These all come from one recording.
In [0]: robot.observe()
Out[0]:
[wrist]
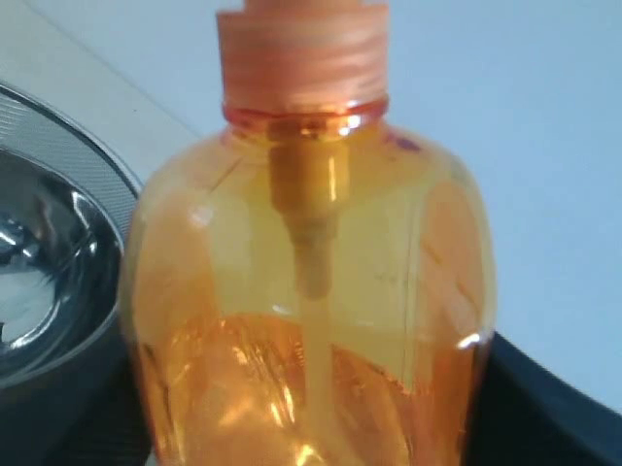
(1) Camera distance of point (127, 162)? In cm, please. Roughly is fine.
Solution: Maybe 42 cm.
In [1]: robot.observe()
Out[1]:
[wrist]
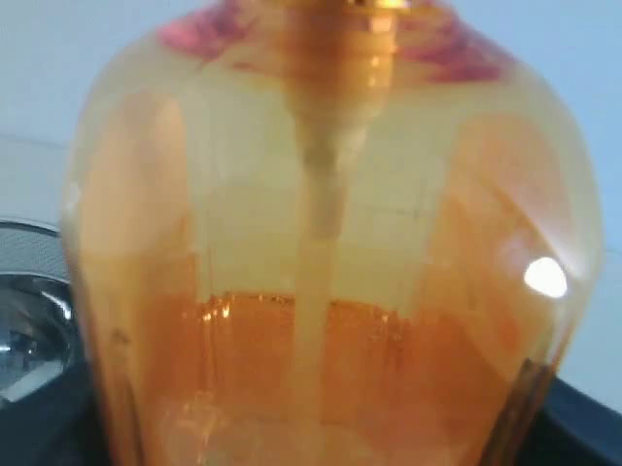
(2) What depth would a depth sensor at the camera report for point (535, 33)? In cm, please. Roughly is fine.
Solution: I'd say 40 cm.
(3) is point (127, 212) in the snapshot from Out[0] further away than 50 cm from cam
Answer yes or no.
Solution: no
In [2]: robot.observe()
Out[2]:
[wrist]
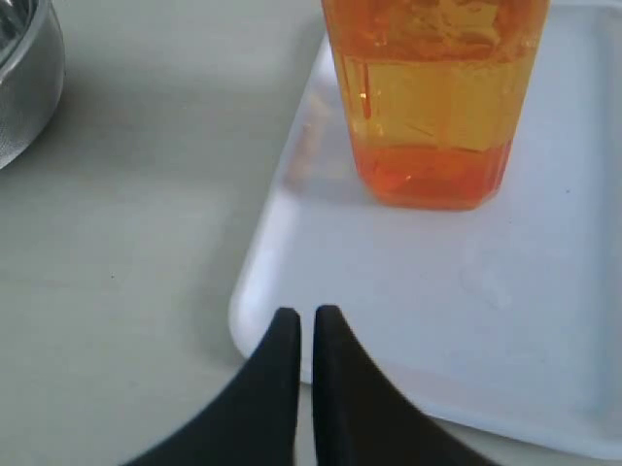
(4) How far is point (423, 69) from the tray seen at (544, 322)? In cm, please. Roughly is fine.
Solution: Just about 13 cm.
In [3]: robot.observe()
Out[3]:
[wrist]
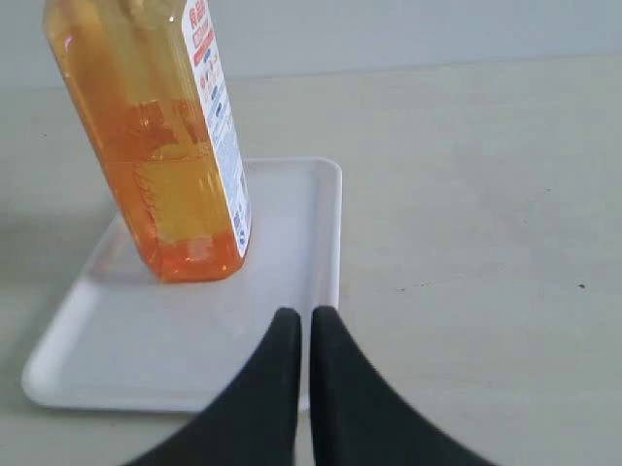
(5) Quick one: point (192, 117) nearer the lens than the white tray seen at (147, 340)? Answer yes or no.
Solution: yes
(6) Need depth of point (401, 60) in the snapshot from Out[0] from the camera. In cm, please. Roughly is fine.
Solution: Roughly 43 cm from the viewpoint.
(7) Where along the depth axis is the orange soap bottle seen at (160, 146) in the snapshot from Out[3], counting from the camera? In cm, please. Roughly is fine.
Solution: Maybe 29 cm.
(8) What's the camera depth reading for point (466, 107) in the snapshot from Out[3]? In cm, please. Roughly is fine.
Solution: 55 cm or so.
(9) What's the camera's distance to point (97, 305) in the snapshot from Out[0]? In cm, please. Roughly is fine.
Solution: Around 21 cm.
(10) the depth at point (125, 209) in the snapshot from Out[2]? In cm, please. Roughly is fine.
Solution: Point (125, 209) in the snapshot from Out[2] sits about 31 cm away.
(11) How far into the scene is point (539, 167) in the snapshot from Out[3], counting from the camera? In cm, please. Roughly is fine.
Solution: It's about 44 cm away.
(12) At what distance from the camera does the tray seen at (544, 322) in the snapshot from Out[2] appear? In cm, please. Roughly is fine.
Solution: That's 22 cm.
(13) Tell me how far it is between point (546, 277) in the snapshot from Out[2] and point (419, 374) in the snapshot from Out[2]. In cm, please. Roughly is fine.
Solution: Close to 8 cm.
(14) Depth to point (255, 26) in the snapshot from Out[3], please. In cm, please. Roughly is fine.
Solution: It's roughly 62 cm from the lens.
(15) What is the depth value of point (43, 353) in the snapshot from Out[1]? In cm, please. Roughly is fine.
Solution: Estimated at 23 cm.
